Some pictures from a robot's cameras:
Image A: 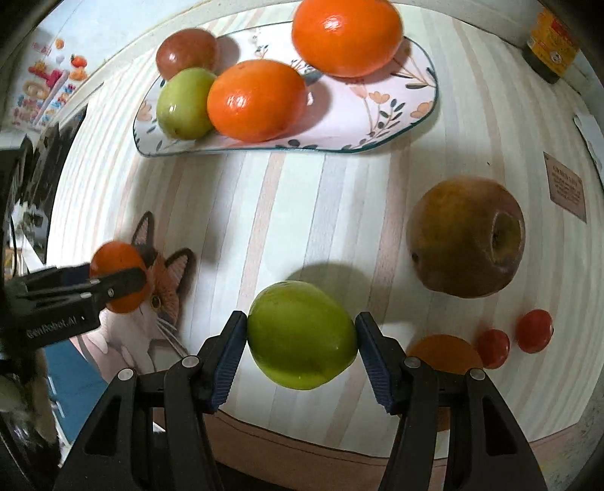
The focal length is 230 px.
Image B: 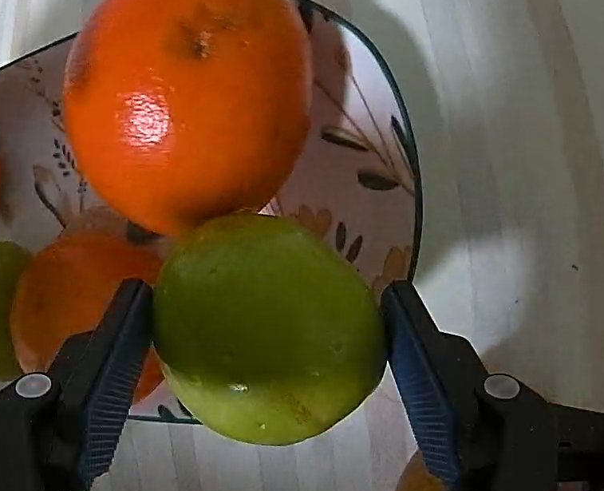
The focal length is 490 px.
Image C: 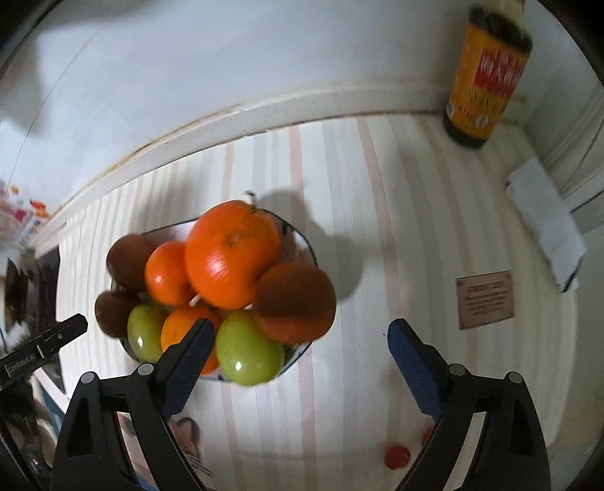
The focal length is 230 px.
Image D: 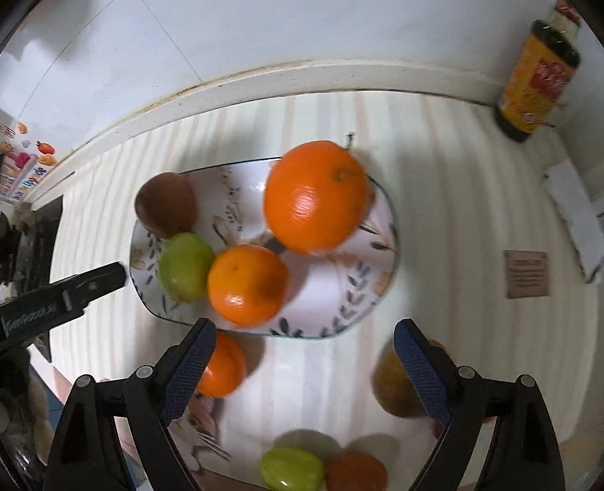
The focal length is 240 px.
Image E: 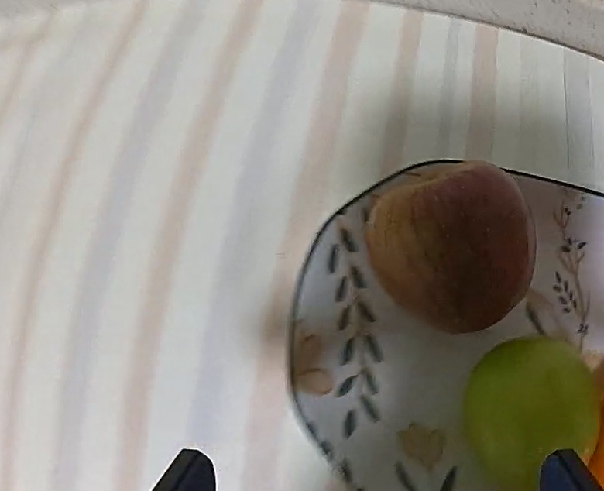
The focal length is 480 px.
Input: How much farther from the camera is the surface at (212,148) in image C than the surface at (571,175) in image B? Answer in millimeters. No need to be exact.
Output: 123
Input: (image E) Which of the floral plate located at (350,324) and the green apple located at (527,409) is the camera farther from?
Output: floral plate
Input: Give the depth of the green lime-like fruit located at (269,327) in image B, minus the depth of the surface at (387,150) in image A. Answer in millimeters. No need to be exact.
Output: -39
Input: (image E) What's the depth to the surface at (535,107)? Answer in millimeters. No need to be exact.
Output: 239
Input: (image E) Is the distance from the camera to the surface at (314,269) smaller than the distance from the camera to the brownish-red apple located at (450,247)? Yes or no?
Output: No.
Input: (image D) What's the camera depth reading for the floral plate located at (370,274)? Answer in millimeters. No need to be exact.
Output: 187
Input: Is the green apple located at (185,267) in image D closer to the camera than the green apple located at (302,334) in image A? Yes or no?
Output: No.
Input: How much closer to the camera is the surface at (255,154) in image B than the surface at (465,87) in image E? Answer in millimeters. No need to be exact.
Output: 126
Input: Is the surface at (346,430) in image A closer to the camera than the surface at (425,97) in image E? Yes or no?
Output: Yes.
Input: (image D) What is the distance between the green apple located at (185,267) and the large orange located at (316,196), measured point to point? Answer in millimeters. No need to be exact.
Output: 114
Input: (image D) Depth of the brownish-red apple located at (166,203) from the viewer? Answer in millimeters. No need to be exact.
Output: 194
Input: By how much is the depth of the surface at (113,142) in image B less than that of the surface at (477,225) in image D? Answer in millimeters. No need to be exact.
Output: 80
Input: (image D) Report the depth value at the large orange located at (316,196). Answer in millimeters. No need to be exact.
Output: 149
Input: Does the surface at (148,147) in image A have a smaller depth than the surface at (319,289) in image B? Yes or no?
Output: No.
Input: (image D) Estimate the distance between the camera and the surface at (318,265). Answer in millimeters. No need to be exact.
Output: 206
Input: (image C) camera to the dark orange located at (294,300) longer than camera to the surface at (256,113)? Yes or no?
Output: No.
